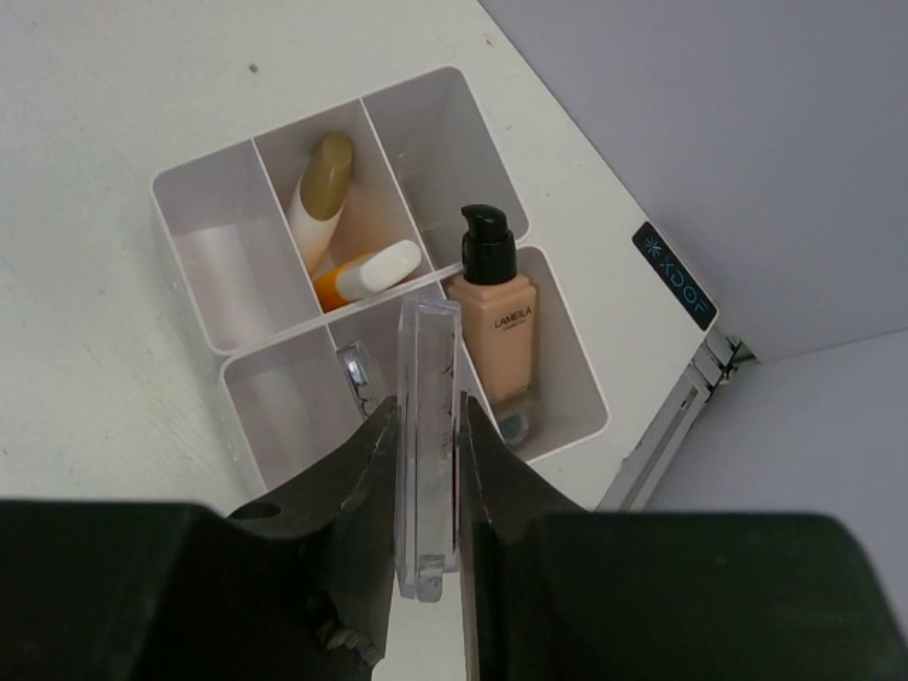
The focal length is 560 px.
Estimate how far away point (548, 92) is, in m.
0.489
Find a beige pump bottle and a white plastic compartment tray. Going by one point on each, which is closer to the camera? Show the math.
Beige pump bottle: pixel (497, 297), depth ≈ 23.9 cm
White plastic compartment tray: pixel (253, 268), depth ≈ 32.9 cm
Compare the depths: 23.9 < 32.9
Answer: beige pump bottle
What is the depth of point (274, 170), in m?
0.281
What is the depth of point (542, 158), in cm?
46.7
